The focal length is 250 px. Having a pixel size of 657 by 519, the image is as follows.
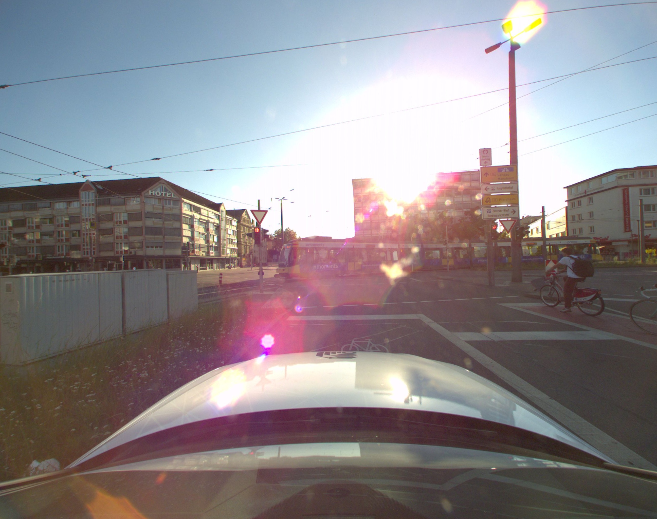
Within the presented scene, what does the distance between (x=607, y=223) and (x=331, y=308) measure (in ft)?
207

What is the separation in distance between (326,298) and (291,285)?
578 cm

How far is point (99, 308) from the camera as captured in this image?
12.4ft

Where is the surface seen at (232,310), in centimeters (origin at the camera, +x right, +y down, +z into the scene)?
(-230, 117, 560)

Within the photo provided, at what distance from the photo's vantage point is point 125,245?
165 feet

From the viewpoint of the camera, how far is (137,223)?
4985 cm

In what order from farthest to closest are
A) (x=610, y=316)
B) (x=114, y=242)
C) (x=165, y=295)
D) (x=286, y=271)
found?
(x=114, y=242) > (x=286, y=271) > (x=610, y=316) > (x=165, y=295)

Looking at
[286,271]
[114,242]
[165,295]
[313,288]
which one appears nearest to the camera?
[165,295]

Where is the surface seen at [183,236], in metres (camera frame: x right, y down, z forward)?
(-33.57, -4.86, 55.22)

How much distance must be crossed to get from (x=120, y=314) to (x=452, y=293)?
10675 millimetres

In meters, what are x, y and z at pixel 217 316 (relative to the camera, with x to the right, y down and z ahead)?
(-2.51, 1.26, 5.35)

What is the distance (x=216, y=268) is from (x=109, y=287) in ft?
235

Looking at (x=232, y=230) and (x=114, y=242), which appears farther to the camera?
(x=232, y=230)

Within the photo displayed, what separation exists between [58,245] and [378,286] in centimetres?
7098

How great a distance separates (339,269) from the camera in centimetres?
2065

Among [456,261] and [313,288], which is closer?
[313,288]

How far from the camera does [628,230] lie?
42.0 m

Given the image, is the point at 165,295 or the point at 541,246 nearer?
the point at 165,295

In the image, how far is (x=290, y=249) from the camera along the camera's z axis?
20.7m

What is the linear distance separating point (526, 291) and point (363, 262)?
13143mm

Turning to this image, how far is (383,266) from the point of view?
941 inches

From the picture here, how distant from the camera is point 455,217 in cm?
5297

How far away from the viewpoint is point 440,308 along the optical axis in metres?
7.48
